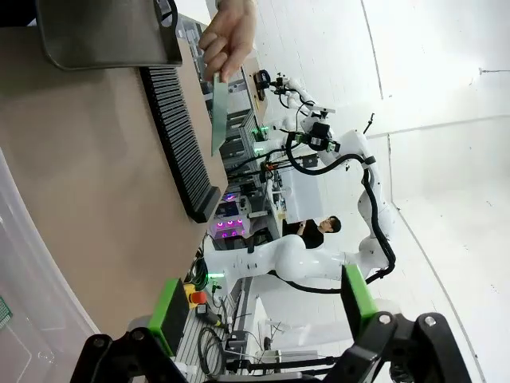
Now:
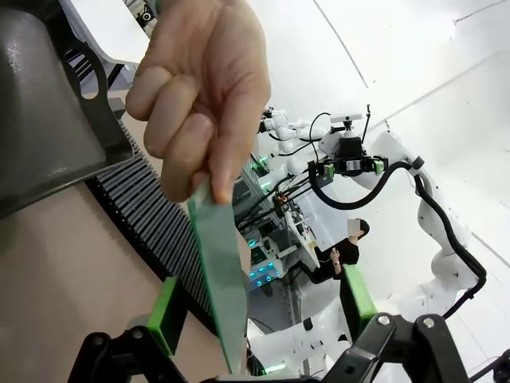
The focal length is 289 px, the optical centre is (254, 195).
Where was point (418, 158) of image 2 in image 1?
[371, 157]
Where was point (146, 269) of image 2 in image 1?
[162, 154]
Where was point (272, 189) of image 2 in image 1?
[263, 154]
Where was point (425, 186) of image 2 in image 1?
[370, 179]
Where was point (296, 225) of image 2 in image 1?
[273, 193]
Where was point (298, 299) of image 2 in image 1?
hidden
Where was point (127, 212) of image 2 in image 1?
[163, 117]
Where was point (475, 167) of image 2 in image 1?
[455, 207]
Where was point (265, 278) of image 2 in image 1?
[231, 232]
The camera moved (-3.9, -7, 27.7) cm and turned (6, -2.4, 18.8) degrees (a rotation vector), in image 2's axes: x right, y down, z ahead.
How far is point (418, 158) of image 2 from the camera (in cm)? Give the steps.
In image 1: (371, 157)
Lens distortion: too large to triangulate
Depth by eye ~ 70.3 cm
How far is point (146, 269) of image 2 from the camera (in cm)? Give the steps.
In image 1: (162, 154)
Lens distortion: too large to triangulate
Depth by eye ~ 41.2 cm
